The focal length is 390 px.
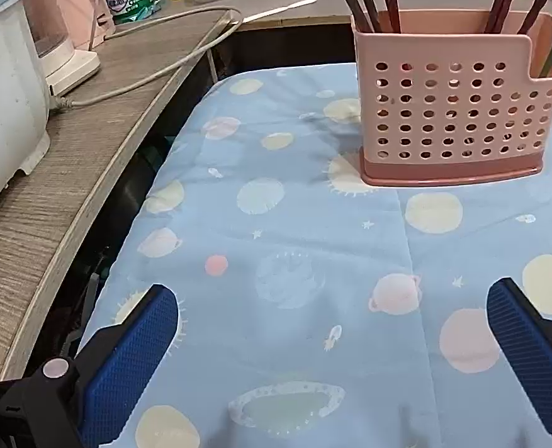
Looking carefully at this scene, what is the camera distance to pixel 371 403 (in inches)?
8.86

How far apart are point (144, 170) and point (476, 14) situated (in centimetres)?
50.9

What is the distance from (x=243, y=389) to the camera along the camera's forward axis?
0.813 ft

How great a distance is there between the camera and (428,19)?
10.92 inches

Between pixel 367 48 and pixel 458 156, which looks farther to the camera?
pixel 458 156

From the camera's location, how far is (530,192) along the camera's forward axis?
0.986 ft

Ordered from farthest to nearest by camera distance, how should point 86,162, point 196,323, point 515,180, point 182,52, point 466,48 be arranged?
1. point 182,52
2. point 86,162
3. point 515,180
4. point 196,323
5. point 466,48

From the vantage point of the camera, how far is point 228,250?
0.33 metres

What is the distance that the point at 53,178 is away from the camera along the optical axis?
33.9cm

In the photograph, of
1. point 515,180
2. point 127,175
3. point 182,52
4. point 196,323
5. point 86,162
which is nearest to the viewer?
point 196,323

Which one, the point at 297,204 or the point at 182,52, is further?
the point at 182,52

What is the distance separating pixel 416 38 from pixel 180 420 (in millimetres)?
314

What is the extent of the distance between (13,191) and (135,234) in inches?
5.74

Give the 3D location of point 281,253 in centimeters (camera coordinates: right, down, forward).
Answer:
(0.4, 2.4, 31.7)

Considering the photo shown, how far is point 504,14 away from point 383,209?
20.4 cm

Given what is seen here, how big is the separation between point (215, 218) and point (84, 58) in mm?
350

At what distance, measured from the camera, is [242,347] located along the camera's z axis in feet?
0.89

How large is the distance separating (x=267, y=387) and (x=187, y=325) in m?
0.08

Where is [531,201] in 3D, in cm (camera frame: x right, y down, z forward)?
(22.9, -1.4, 29.4)

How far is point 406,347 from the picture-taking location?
0.801 feet

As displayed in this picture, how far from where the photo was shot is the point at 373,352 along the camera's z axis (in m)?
0.25

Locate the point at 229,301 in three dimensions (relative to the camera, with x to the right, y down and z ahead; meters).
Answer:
(-0.037, 0.060, 0.296)

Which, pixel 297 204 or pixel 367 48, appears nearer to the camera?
pixel 367 48
